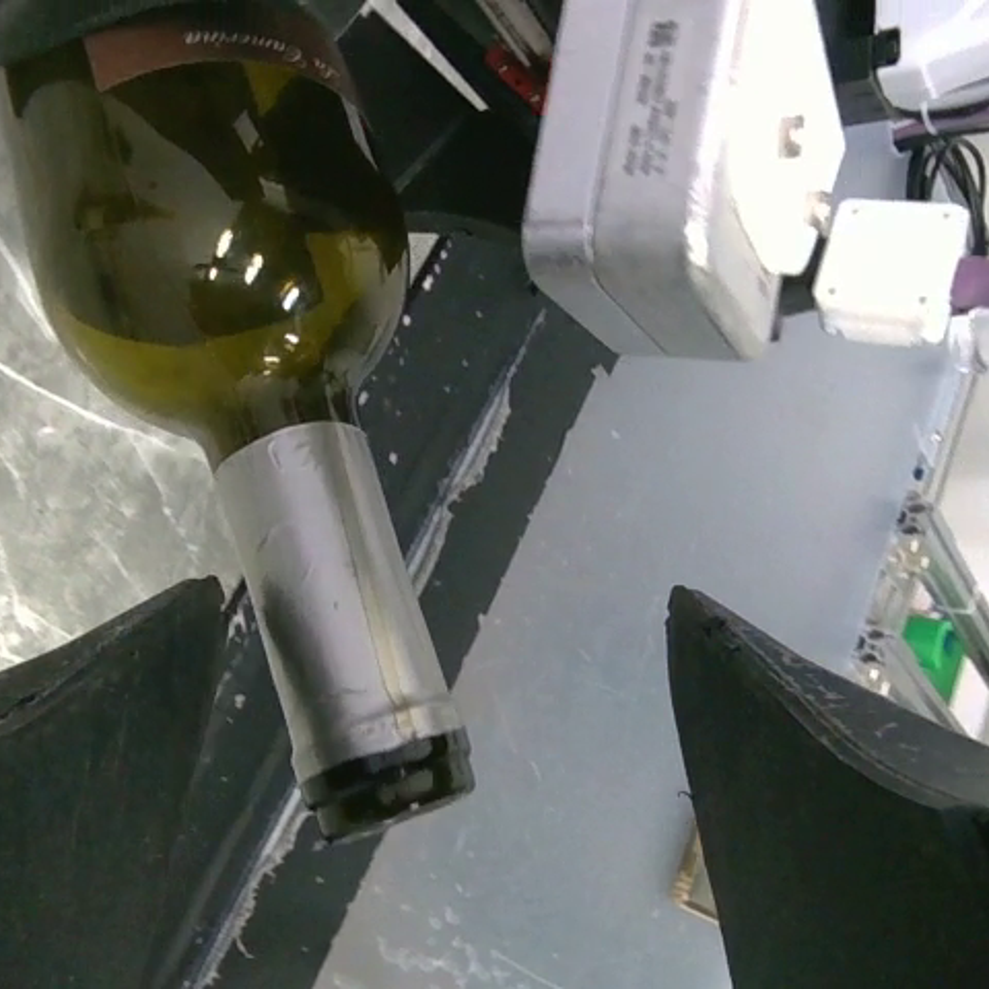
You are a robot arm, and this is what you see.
Question: Horizontally, relative to the black cap at [406, 781], is the bottle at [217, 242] left or right in the picture?
Answer: left

Question: If the black cap at [406, 781] were slid to the bottle, which way would it move in the image, down or up?
Answer: up

